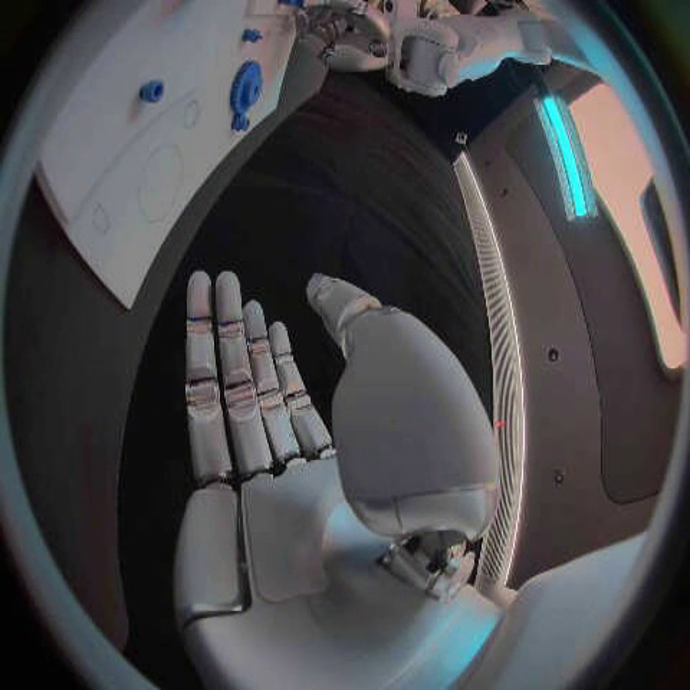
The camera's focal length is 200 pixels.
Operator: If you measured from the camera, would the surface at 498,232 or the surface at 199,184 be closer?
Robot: The surface at 199,184.
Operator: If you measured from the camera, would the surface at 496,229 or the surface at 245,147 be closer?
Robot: The surface at 245,147.
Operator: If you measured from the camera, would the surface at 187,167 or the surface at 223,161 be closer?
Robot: The surface at 187,167.
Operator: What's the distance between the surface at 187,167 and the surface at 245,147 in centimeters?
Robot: ~16.4 centimeters.
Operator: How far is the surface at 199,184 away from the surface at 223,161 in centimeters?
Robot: ~6.2 centimeters.
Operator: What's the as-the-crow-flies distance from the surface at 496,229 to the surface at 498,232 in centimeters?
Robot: ~4.4 centimeters.
